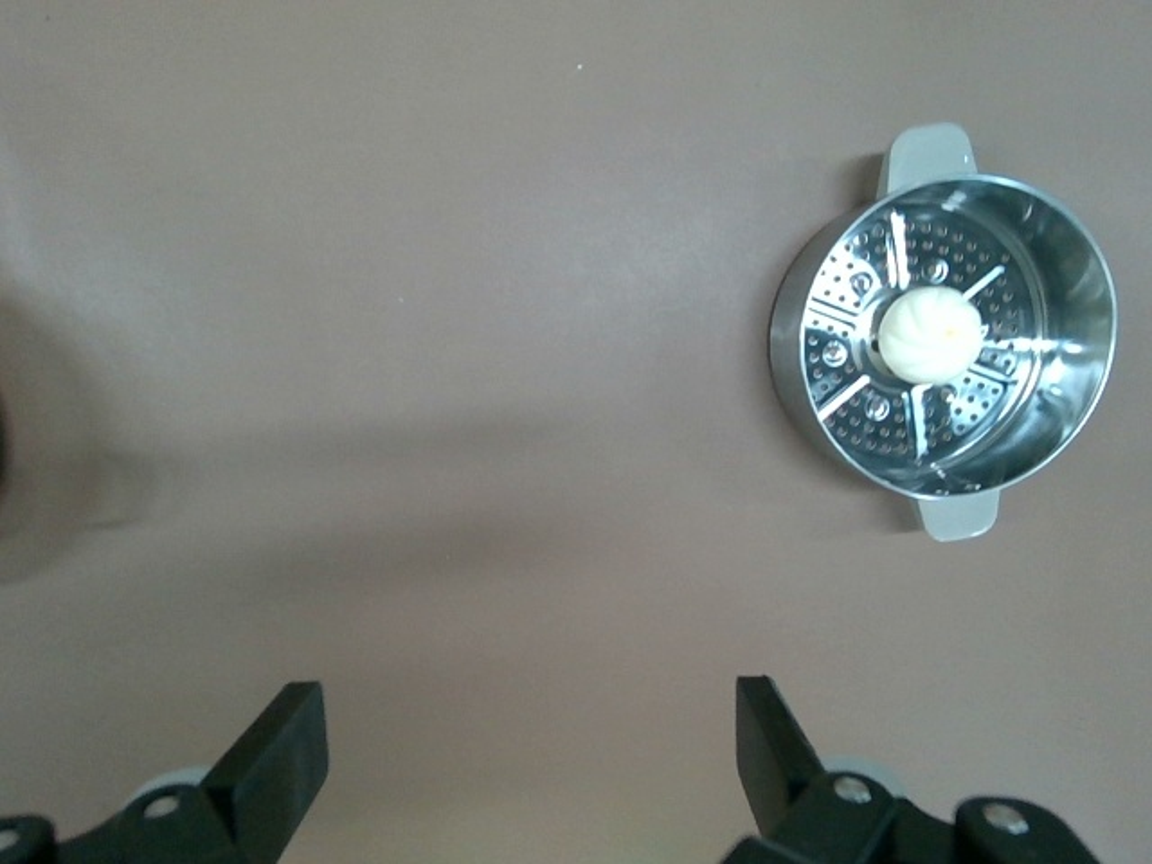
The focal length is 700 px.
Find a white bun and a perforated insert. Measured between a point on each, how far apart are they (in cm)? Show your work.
White bun: pixel (927, 337), depth ~ 53.1 cm
Perforated insert: pixel (985, 402), depth ~ 58.4 cm
Offset across the image ~ 8.9 cm
Depth offset = 58.4 - 53.1 = 5.3 cm
Straight-line distance = sqrt(offset across the image**2 + depth offset**2) = sqrt(8.9**2 + 5.3**2) = 10.4 cm
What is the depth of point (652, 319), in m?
0.564
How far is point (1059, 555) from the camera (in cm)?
60.7
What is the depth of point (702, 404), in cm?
57.6
